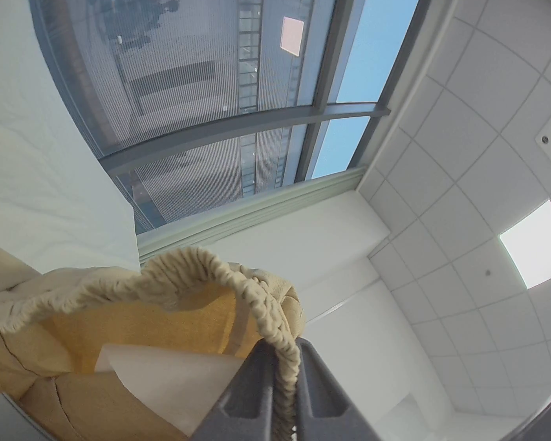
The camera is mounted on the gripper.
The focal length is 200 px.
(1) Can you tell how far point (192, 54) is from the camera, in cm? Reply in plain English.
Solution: Point (192, 54) sits 90cm from the camera.
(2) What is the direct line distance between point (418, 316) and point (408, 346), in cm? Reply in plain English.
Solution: The distance from point (418, 316) to point (408, 346) is 42cm.
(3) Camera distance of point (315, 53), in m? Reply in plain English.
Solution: The distance between the lens and point (315, 53) is 1.19m.
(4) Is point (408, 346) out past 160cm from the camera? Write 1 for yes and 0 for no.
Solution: 1
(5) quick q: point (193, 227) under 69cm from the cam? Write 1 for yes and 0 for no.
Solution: 0
